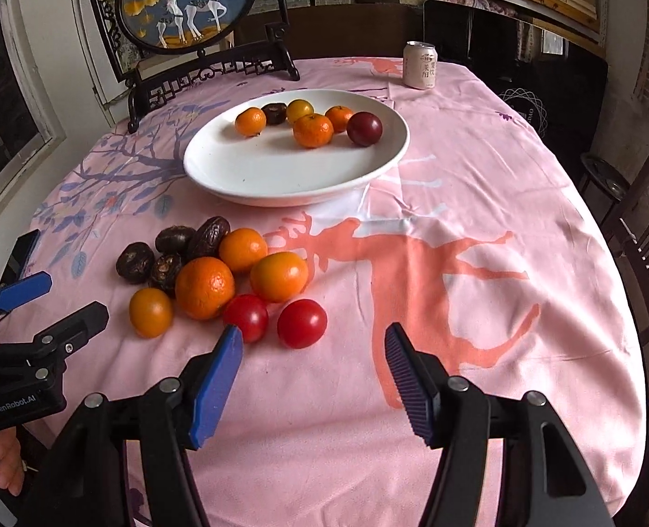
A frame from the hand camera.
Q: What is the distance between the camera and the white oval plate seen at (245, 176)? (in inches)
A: I'd estimate 11.3 in.
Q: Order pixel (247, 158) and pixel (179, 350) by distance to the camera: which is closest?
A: It looks like pixel (179, 350) is nearer.
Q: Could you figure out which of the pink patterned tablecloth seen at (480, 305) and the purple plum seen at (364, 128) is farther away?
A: The purple plum is further.
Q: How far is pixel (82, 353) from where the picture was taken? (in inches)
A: Approximately 7.0 in.
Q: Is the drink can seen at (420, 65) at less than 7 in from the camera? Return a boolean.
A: false
